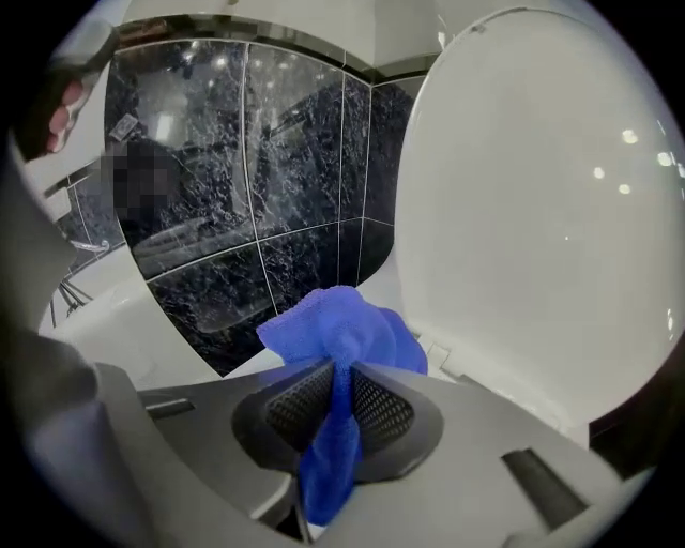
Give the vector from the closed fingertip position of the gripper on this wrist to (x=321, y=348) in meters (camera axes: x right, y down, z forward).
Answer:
(-0.009, -0.002, 0.005)

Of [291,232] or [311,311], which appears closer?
[311,311]

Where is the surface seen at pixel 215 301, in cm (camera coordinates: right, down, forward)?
(-27.1, 4.9, 28.8)

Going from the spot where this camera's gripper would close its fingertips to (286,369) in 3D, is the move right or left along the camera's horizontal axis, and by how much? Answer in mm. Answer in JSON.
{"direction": "left", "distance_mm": 27}

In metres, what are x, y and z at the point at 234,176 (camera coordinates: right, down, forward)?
(-0.188, -0.176, 0.221)

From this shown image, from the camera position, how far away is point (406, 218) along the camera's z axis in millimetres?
147

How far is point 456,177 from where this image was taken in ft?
0.358

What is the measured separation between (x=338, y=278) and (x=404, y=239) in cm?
41.8

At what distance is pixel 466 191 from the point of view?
107 mm

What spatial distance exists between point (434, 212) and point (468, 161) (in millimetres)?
55

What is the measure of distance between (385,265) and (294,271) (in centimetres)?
23.7

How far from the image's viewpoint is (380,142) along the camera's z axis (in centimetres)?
35.9

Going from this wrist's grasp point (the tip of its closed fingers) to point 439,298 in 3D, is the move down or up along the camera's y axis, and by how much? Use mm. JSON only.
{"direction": "up", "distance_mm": 34}

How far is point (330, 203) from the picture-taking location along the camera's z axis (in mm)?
396

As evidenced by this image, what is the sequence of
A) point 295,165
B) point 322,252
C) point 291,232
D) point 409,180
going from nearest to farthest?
point 409,180, point 295,165, point 291,232, point 322,252

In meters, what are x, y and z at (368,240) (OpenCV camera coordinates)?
(0.083, -0.127, 0.533)

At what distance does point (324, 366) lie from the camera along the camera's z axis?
96 millimetres

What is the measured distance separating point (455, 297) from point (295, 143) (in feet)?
1.223

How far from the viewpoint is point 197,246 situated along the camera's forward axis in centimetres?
22.6

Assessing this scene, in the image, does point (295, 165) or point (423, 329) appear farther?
point (295, 165)

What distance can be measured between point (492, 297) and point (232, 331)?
47.8cm

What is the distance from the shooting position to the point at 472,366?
0.106 metres

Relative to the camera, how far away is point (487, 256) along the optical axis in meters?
0.106

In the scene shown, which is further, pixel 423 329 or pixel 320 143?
pixel 320 143

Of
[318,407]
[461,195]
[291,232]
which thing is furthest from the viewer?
[291,232]

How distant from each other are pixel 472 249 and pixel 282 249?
353 millimetres

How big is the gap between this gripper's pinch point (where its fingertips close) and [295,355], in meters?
0.033
